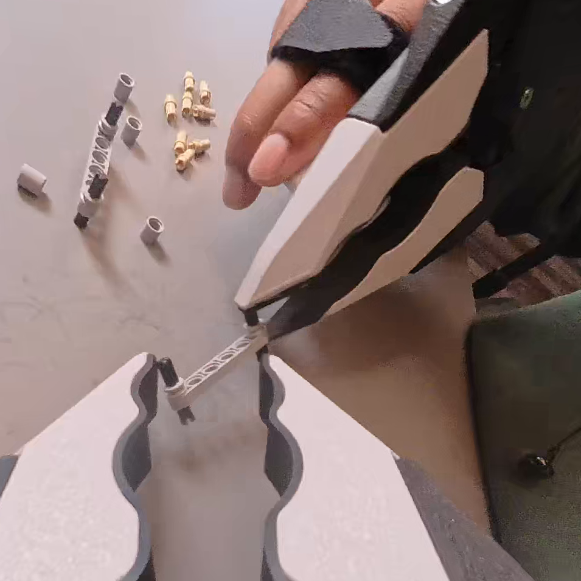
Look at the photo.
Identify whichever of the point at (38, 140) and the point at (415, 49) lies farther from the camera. point at (38, 140)
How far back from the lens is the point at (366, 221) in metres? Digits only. 0.174
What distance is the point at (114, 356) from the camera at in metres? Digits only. 0.161
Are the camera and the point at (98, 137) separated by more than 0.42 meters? no
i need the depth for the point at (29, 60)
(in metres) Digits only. 0.213
